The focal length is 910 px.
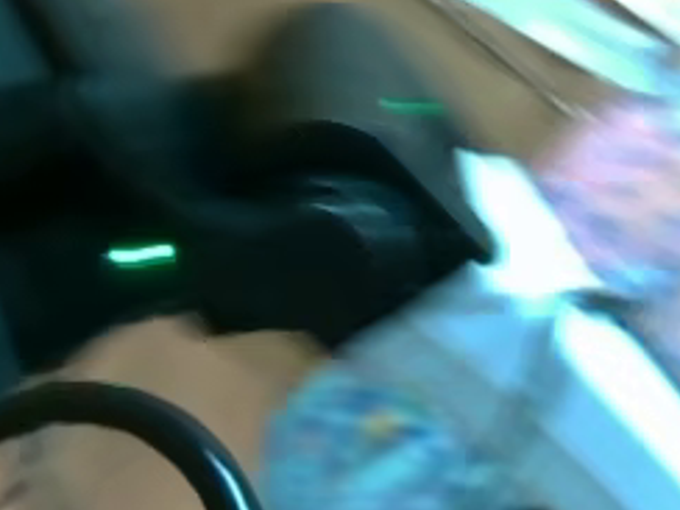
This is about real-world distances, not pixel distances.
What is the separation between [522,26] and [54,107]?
66.5 cm

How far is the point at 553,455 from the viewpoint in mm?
282

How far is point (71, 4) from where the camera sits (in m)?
0.21

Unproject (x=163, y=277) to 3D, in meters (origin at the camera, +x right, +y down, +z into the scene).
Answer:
(-0.045, 0.006, 0.229)

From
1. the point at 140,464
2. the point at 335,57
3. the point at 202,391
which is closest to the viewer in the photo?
the point at 335,57

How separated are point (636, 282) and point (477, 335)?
2.505ft

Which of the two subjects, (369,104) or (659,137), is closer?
(369,104)

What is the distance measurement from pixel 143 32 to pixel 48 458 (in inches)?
23.98

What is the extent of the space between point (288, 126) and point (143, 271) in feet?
0.18

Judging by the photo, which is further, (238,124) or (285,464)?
(285,464)

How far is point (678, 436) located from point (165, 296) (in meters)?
0.18

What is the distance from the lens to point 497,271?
0.785 feet

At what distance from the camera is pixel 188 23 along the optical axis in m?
0.83

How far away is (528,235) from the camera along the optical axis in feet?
0.85

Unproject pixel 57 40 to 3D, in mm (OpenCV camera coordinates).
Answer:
(-65, -49, 209)

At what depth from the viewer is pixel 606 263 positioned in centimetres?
95.3

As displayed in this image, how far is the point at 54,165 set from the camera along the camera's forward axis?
222 mm

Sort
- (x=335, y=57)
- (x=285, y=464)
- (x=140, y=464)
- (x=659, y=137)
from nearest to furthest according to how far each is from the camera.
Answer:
(x=335, y=57)
(x=140, y=464)
(x=659, y=137)
(x=285, y=464)

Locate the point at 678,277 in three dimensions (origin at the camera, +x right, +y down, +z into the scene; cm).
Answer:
(34.8, 2.5, 95.7)

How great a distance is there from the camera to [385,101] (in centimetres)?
22.4

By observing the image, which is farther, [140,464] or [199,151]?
[140,464]

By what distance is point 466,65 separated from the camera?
0.84 metres

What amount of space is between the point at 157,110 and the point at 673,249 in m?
0.81
